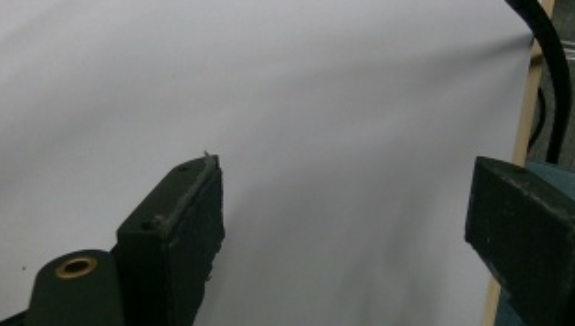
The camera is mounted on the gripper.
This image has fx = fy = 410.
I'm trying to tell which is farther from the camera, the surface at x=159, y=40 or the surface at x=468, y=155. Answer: The surface at x=159, y=40.
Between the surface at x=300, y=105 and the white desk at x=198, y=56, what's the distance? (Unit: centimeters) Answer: 8.3 centimetres.
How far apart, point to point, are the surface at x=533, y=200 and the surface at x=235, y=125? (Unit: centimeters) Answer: 15.8 centimetres.
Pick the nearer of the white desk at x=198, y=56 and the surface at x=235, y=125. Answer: The surface at x=235, y=125.
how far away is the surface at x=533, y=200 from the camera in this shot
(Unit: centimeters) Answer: 8.0 centimetres.
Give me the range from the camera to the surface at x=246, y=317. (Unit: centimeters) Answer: 15.0 centimetres.
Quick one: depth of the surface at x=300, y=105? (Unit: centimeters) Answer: 21.7 centimetres.
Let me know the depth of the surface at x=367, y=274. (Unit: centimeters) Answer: 15.4 centimetres.
